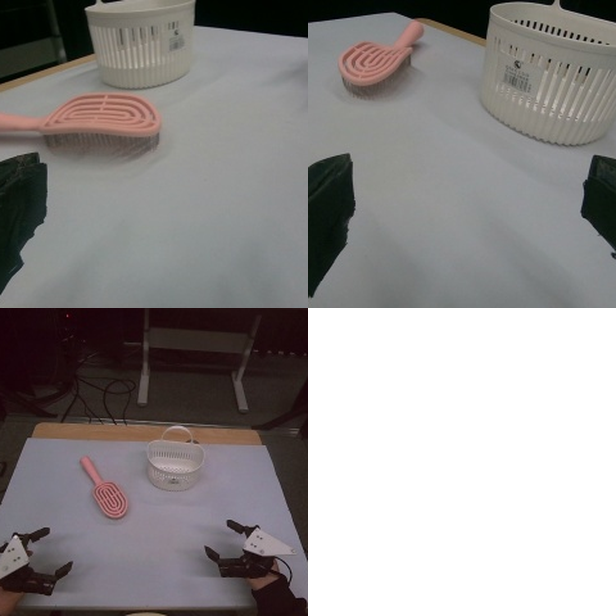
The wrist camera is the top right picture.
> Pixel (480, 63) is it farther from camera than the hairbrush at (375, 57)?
yes
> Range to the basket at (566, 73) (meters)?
0.241 meters
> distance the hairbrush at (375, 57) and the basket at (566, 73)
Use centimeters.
22.0 centimeters
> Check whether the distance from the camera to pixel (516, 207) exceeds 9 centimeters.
yes
